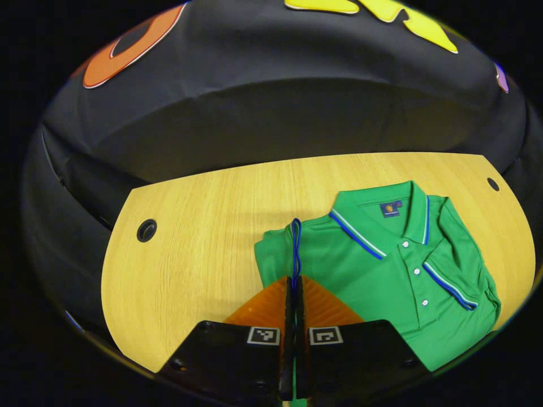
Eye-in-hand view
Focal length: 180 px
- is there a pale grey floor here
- no
- Who's farther from the camera here, the table at (146, 230) or the spot at (143, 185)?
- The spot at (143, 185), by depth.
